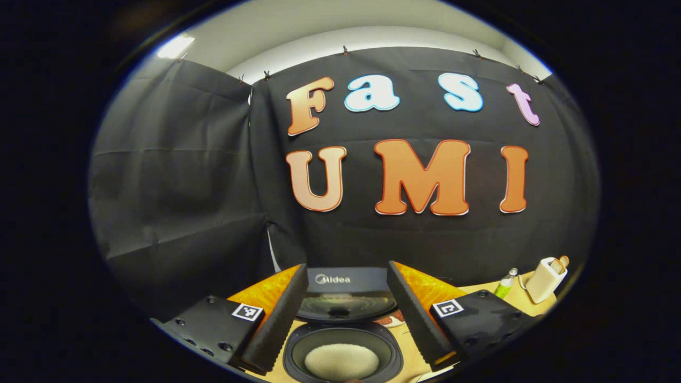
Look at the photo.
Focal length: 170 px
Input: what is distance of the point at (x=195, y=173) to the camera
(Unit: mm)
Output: Estimated at 541 mm.
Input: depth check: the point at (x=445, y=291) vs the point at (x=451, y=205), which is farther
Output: The point at (x=451, y=205) is further away.
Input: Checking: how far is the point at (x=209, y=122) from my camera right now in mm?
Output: 600 mm, roughly.
